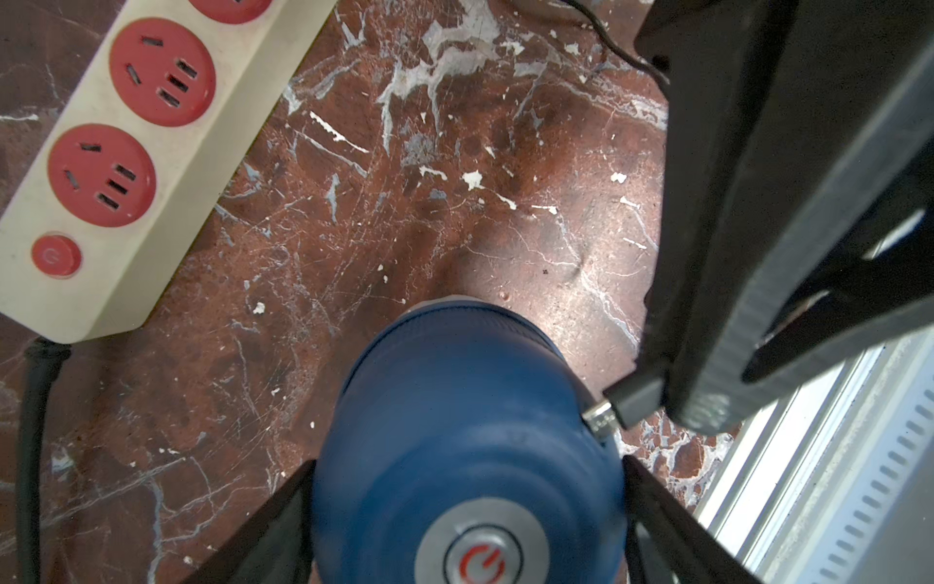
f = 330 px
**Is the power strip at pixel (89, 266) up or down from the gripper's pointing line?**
up

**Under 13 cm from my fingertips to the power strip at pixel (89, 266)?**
no

